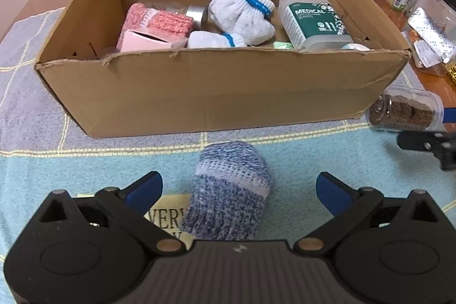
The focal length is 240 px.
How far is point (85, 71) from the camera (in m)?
0.13
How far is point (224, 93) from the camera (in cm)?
16.6
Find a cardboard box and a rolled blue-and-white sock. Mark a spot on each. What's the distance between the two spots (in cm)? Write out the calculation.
Cardboard box: pixel (217, 93), depth ≈ 16.5 cm
Rolled blue-and-white sock: pixel (228, 192), depth ≈ 15.7 cm
Gap across the image ≈ 6.7 cm
Depth gap = 16.5 - 15.7 = 0.8 cm
Total distance = √(gap across the image² + depth gap²) = √(6.7² + 0.8²) = 6.7 cm
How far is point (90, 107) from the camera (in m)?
0.16
